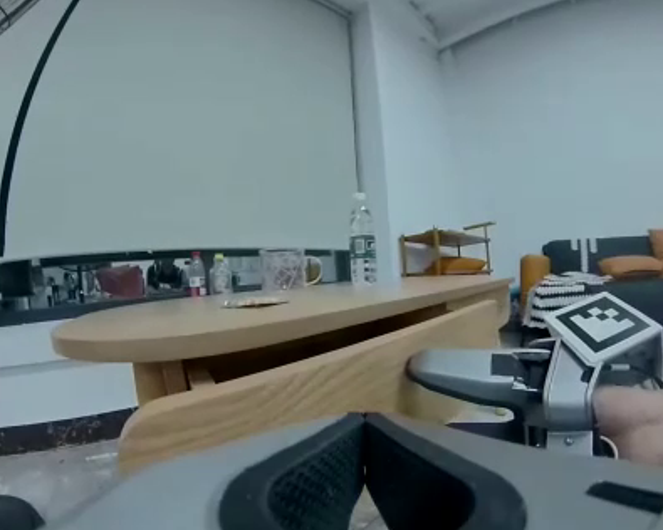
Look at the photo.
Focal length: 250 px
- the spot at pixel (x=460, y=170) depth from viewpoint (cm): 206
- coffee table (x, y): (x=276, y=319)
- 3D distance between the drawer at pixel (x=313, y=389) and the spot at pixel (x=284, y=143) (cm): 141
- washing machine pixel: not visible
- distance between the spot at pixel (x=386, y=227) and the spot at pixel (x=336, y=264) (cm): 48
